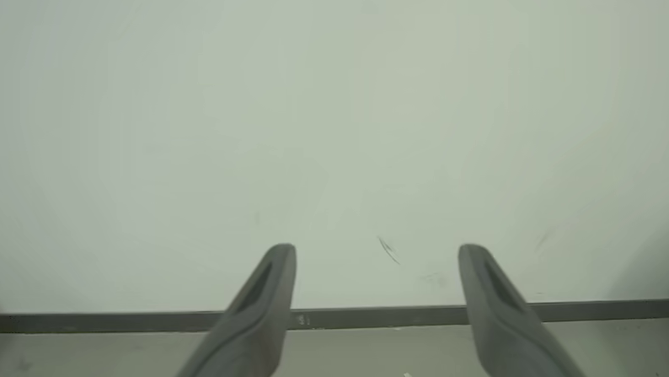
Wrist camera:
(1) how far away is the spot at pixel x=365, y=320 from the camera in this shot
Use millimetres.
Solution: Approximately 730mm.
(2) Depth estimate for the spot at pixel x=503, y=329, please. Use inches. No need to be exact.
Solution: Approximately 3in.
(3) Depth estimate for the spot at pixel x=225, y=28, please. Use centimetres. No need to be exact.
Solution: Approximately 52cm.
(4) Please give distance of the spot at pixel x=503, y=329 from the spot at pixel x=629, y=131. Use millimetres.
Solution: Approximately 602mm.
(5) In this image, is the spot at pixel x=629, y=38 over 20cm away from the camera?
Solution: Yes.
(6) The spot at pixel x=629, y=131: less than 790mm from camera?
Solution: Yes.
